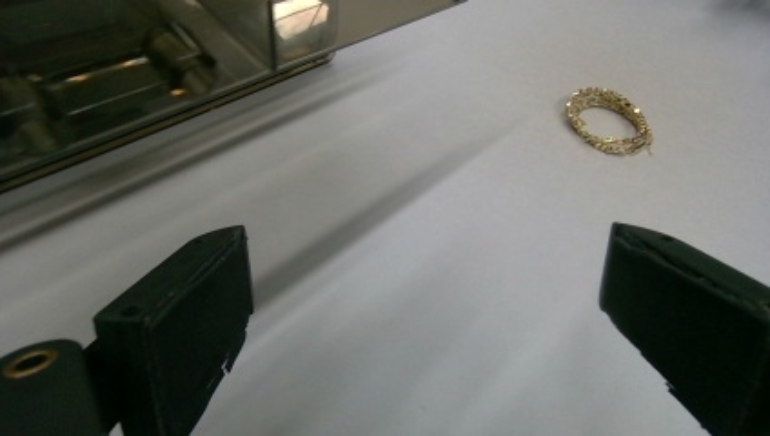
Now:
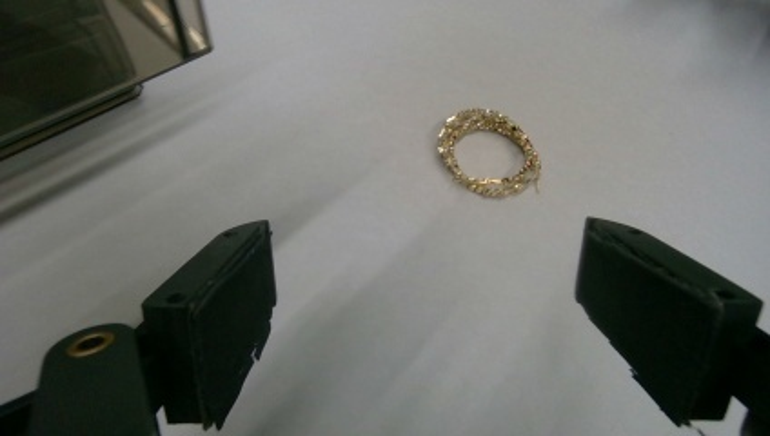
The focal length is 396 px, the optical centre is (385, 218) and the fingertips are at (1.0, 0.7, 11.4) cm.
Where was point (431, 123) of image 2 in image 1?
[556, 97]
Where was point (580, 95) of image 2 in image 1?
[677, 86]
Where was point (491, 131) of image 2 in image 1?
[606, 106]
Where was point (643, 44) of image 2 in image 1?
[726, 52]
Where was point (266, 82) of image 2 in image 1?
[424, 58]
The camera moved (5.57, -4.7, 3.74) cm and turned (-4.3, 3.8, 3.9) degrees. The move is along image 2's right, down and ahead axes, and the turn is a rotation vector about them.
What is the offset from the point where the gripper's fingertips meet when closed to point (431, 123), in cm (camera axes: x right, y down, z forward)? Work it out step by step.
In image 1: (556, 97)
Lens distortion: small
Corrected for the turn = (556, 97) rotated by (4.3, -3.8, -3.9) degrees = (520, 57)
Parallax in x = 520 − 431 = 89 px
Pixels from centre = 520 − 385 = 135 px
Depth = (focal length × move right − pixels from centre × move ahead) ÷ parallax = (396 × 5.57 − 135 × 3.74) ÷ 89 = (2205.72 − 504.9) ÷ 89 = 1700.82 ÷ 89 = 19.1 cm
Right of the camera = (x − centre x) × depth ÷ focal length = (431 − 385) × 19.1 ÷ 396 = 2.2 cm
Down from the camera = (y − centre y) × depth ÷ focal length = (123 − 218) × 19.1 ÷ 396 = -4.6 cm
From the fingertips = (right, down, depth) − fingertips = (2.2, -4.6, 19.1) − (1.0, 0.7, 11.4) = (1.2, -5.3, 7.7) cm
Between the fingers? no
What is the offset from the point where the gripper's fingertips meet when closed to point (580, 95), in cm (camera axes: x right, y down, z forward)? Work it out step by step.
In image 1: (677, 86)
Lens distortion: small
Corrected for the turn = (677, 86) rotated by (4.3, -3.8, -3.9) degrees = (636, 40)
Parallax in x = 636 − 580 = 56 px
Pixels from centre = 636 − 385 = 251 px
Depth = (focal length × move right − pixels from centre × move ahead) ÷ parallax = (396 × 5.57 − 251 × 3.74) ÷ 56 = (2205.72 − 938.74) ÷ 56 = 1266.98 ÷ 56 = 22.6 cm
Right of the camera = (x − centre x) × depth ÷ focal length = (580 − 385) × 22.6 ÷ 396 = 11.1 cm
Down from the camera = (y − centre y) × depth ÷ focal length = (95 − 218) × 22.6 ÷ 396 = -7.0 cm
From the fingertips = (right, down, depth) − fingertips = (11.1, -7.0, 22.6) − (1.0, 0.7, 11.4) = (10.1, -7.7, 11.2) cm
Between the fingers? no
